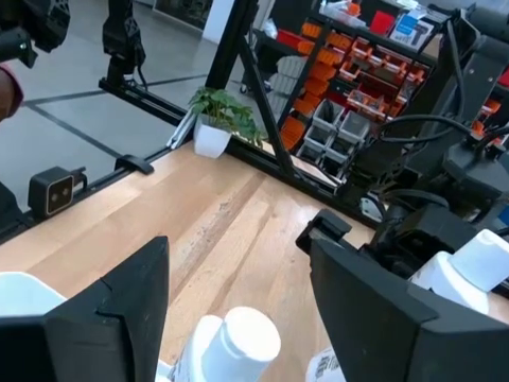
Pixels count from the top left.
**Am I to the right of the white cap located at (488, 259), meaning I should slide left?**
No

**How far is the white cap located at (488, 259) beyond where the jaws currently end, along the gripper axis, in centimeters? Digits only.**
8.9

